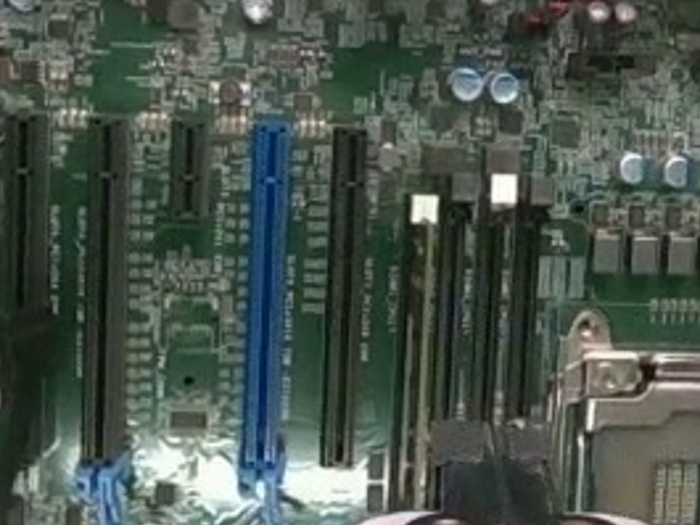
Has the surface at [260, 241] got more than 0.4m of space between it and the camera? No.
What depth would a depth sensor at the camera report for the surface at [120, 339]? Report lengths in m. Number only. 0.283
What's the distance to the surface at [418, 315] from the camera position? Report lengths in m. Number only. 0.283
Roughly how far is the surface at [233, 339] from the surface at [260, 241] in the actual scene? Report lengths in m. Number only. 0.032
